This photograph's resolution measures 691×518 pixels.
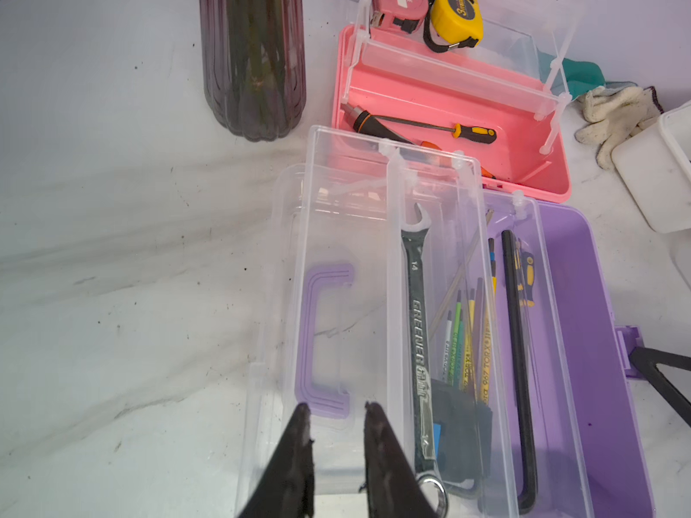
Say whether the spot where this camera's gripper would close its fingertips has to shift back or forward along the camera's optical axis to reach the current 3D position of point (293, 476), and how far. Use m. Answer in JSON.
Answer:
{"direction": "back", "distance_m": 0.030}

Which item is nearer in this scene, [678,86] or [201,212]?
[201,212]

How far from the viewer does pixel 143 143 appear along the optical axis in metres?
0.29

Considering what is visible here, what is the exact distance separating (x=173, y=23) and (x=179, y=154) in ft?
0.56

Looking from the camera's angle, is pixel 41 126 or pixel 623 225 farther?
pixel 623 225

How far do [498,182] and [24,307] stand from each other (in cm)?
43.3

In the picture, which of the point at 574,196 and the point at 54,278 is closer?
the point at 54,278

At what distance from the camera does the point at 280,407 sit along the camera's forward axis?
0.833 feet

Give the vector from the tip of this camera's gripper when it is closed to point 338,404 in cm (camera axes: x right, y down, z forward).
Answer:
(-0.6, 7.4, 16.9)

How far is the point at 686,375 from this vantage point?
258 mm

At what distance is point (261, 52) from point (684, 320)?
61.4 centimetres

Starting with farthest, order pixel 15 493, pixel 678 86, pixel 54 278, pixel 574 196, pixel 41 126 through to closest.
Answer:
pixel 678 86, pixel 574 196, pixel 41 126, pixel 54 278, pixel 15 493

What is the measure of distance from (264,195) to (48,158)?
0.20 metres

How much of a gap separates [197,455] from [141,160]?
258 mm

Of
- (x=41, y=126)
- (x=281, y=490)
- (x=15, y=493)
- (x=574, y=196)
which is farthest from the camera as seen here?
(x=574, y=196)

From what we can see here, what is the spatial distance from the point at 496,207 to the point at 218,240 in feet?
0.92

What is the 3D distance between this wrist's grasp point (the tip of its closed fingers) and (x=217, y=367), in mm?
193

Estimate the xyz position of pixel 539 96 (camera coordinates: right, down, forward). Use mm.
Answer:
(224, -175, 333)

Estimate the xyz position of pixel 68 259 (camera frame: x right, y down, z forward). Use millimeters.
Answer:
(-237, 0, 246)

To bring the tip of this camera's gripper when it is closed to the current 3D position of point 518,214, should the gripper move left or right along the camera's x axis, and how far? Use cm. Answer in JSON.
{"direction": "right", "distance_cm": 17.8}

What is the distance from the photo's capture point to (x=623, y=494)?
255 mm

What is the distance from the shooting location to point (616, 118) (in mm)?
473

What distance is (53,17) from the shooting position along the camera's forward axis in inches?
12.03

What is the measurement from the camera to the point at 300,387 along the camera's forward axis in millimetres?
261

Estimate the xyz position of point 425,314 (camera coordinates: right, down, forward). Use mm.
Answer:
(54, 35, 198)

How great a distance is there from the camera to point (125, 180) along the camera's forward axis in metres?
0.28

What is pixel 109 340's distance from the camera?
23.7cm
